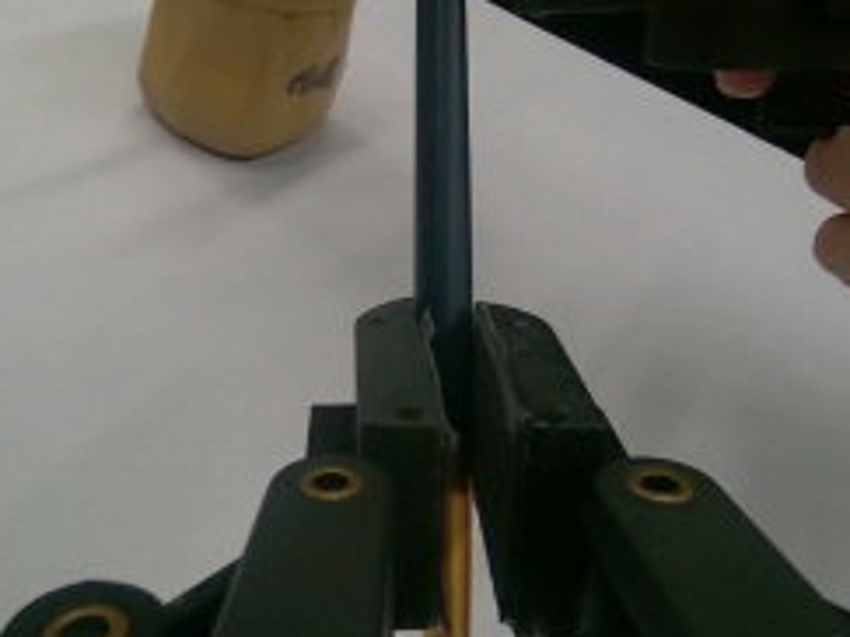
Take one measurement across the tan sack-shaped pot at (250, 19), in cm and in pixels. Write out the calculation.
True size: about 7.5 cm
Edges: (150, 16), (345, 59)
Apparent size = sqrt((345 - 150)^2 + (59 - 16)^2) = 200 px
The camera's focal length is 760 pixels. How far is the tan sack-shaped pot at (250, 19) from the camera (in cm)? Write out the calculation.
Depth = focal length * true size / apparent size = 760 * 7.5 / 200 = 28.5 cm
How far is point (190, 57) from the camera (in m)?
0.28
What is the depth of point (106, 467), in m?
0.19
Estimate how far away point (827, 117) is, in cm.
16.9
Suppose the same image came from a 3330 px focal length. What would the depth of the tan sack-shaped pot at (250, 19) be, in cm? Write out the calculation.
Depth = focal length * true size / apparent size = 3330 * 7.5 / 200 = 124.9 cm
